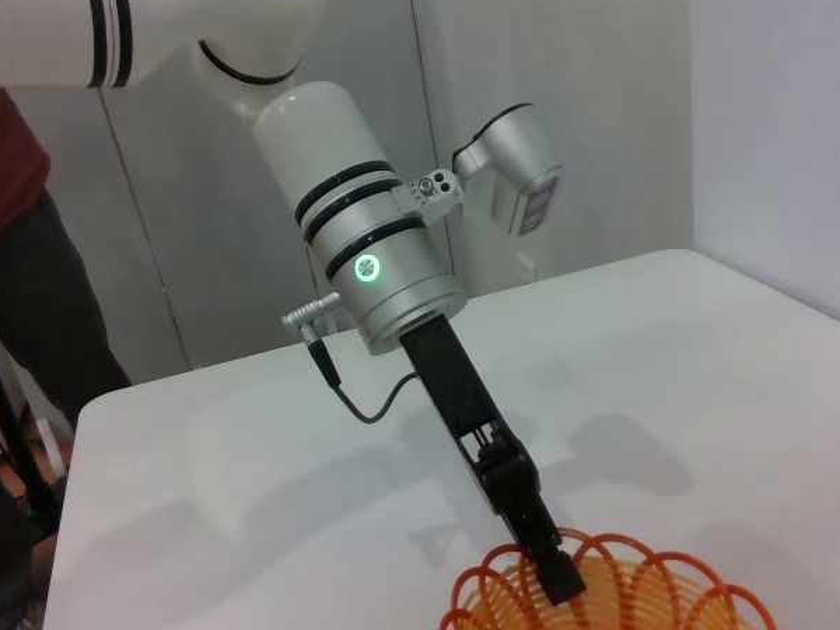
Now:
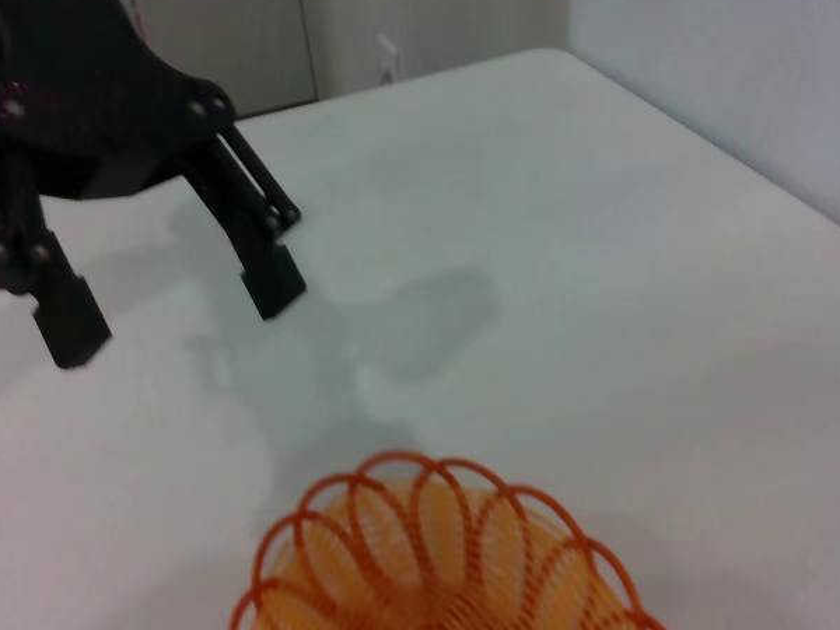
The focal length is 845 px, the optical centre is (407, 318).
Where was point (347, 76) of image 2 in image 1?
[489, 290]
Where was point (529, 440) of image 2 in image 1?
[673, 552]
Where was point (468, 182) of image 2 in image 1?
[607, 352]
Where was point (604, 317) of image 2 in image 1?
[737, 457]
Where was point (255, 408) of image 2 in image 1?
[432, 522]
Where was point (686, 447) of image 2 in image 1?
[819, 560]
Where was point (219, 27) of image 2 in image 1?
hidden
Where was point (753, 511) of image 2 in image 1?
out of view
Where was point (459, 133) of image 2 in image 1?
[598, 315]
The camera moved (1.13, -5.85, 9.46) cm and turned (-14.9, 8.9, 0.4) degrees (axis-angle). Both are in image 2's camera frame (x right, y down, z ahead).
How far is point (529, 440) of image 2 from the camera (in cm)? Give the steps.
Match in image 1: (673, 552)
Lens distortion: small
With the camera's turn undone = (673, 552) rotated by (14.9, -8.9, -0.4) degrees = (528, 321)
Disparity in y = 321 - 440 = -119 px
Pixels from centre = 321 - 318 = 3 px
Depth = (focal length × move down - pixels from centre × move ahead) / disparity = (845 × (-5.85) - 3 × 9.46) / (-119) = (-4943.25 - 28.38) / (-119) = -4971.63 / (-119) = 41.8 cm
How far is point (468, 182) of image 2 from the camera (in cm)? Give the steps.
Match in image 1: (607, 352)
Lens distortion: small
With the camera's turn undone = (607, 352) rotated by (14.9, -8.9, -0.4) degrees = (474, 130)
Disparity in y = 130 - 182 = -52 px
Pixels from centre = 130 - 318 = -188 px
Depth = (focal length × move down - pixels from centre × move ahead) / disparity = (845 × (-5.85) - (-188) × 9.46) / (-52) = (-4943.25 - (-1778.48)) / (-52) = -3164.77 / (-52) = 60.9 cm
